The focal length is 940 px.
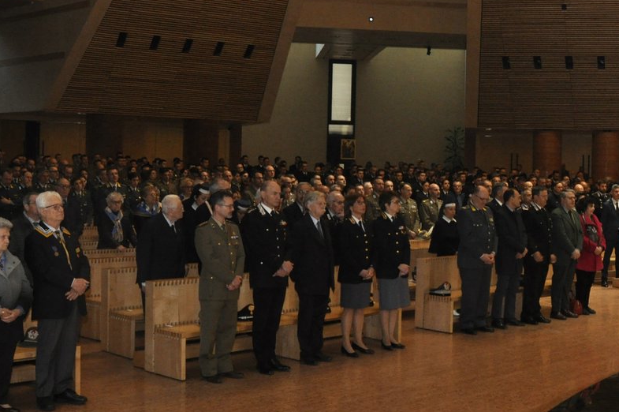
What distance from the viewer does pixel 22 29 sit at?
2114 centimetres

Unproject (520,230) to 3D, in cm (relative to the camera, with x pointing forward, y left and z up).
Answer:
(930, -213, -24)

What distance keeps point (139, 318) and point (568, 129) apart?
16.7 meters

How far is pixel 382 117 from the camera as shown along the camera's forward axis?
29341mm

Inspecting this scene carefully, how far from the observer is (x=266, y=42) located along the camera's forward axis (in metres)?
21.0

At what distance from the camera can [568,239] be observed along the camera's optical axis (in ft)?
32.0

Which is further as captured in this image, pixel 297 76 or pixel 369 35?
pixel 297 76

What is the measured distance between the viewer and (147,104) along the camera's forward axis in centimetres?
2108

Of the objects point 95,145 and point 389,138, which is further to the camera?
point 389,138

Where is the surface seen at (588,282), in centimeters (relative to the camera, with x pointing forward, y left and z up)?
(1035, -315, -86)

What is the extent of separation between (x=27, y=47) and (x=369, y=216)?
39.5 ft

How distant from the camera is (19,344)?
22.9 feet

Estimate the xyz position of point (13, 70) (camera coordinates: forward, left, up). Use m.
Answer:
(21.53, 6.41, 2.97)

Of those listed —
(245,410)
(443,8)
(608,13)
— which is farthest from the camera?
(443,8)

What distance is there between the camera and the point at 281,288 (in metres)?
7.40

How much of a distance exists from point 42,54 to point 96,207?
27.0 feet

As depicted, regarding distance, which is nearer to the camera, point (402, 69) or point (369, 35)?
point (369, 35)

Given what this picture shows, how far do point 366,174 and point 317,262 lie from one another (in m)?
9.95

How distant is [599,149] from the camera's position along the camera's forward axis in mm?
22389

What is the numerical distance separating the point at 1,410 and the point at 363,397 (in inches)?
91.0

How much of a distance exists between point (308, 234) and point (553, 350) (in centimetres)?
250

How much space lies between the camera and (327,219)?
26.8 feet

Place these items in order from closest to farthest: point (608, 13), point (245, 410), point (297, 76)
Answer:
1. point (245, 410)
2. point (608, 13)
3. point (297, 76)
